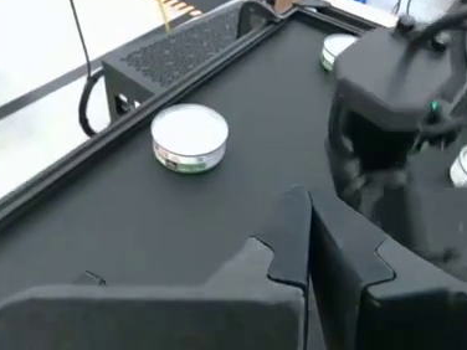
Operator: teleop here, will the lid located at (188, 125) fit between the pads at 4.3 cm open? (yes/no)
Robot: No.
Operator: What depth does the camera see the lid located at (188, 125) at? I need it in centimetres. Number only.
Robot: 46.6
